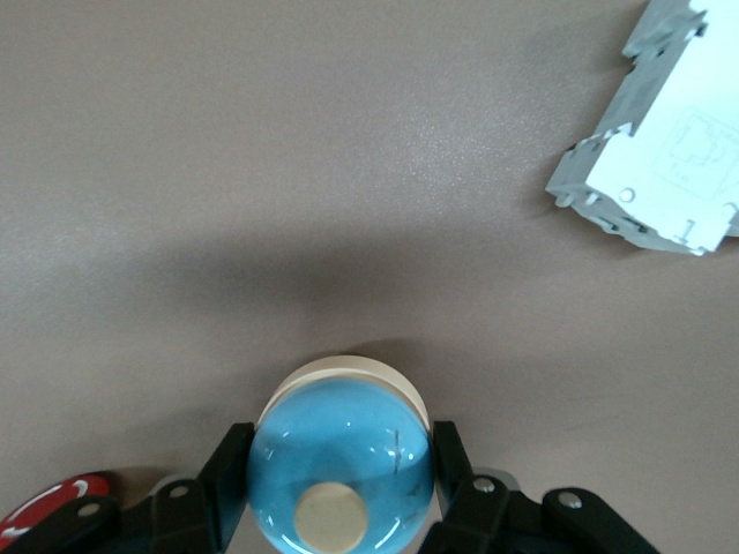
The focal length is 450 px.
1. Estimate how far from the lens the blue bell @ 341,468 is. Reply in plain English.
Close to 12.2 cm.
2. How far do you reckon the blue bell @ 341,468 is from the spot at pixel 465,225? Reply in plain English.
About 9.2 cm.
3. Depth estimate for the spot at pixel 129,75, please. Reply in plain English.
The depth is 15.8 cm.
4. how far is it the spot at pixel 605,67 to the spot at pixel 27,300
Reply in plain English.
My estimate is 22.9 cm.
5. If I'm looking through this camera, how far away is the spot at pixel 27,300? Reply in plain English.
It's 17.1 cm away.
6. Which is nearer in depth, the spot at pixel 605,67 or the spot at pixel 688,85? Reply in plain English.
The spot at pixel 688,85, it seems.
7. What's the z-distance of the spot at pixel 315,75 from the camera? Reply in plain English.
15.5 cm, roughly.
